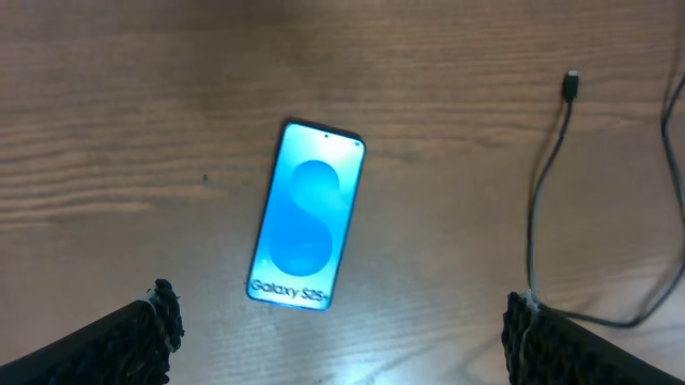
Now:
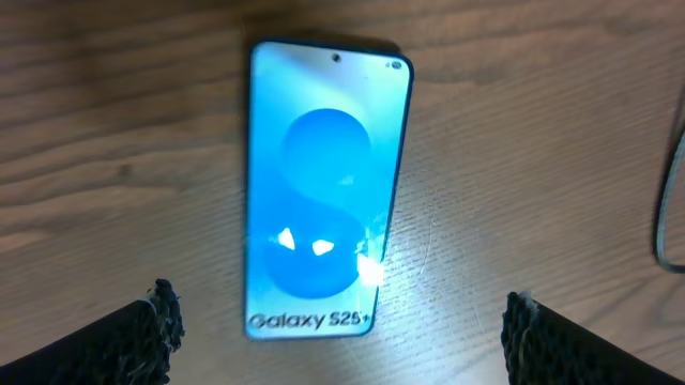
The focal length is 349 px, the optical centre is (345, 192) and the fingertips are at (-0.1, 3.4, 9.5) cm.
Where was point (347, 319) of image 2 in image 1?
[313, 295]
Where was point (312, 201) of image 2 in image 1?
[303, 211]
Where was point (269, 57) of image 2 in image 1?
[292, 131]
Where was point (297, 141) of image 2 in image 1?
[299, 175]
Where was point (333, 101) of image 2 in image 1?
[321, 157]
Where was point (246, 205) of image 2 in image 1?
[265, 209]
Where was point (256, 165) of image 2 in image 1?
[276, 185]
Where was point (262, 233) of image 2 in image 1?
[270, 227]
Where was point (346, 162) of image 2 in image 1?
[324, 190]
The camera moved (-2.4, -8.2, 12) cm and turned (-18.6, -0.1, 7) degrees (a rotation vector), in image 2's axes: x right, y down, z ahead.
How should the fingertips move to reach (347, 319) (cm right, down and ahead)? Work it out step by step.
Match in image 1: (313, 295)
Lens distortion: small
Without the rotation = (313, 295) rotated by (18.6, 0.1, -7) degrees = (320, 182)
Disparity in y = 182 − 319 = -137 px
Pixels from centre = 182 − 192 = -10 px
Depth = (focal length × move down − pixels from centre × move ahead) / disparity = (349 × (-8.2) − (-10) × 12) / (-137) = (-2861.8 − (-120)) / (-137) = -2741.8 / (-137) = 20.0 cm
Right of the camera = (x − centre x) × depth / focal length = (347 − 345) × 20.0 / 349 = 0.1 cm
Down from the camera = (y − centre y) × depth / focal length = (319 − 192) × 20.0 / 349 = 7.3 cm
Offset = (right, down, depth) − fingertips = (0.1, 7.3, 20.0) − (-0.1, 3.4, 9.5) = (0.2, 3.9, 10.5) cm
Is that point where the fingertips would close? no
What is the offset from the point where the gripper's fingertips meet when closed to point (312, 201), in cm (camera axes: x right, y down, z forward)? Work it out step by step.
Match in image 1: (303, 211)
Lens distortion: small
Without the rotation = (303, 211) rotated by (18.6, 0.1, -7) degrees = (298, 101)
Disparity in y = 101 − 201 = -100 px
Pixels from centre = 101 − 192 = -91 px
Depth = (focal length × move down − pixels from centre × move ahead) / disparity = (349 × (-8.2) − (-91) × 12) / (-100) = (-2861.8 − (-1092)) / (-100) = -1769.8 / (-100) = 17.7 cm
Right of the camera = (x − centre x) × depth / focal length = (312 − 345) × 17.7 / 349 = -1.7 cm
Down from the camera = (y − centre y) × depth / focal length = (201 − 192) × 17.7 / 349 = 0.5 cm
Offset = (right, down, depth) − fingertips = (-1.7, 0.5, 17.7) − (-0.1, 3.4, 9.5) = (-1.6, -2.9, 8.2) cm
Is that point where the fingertips would close? no
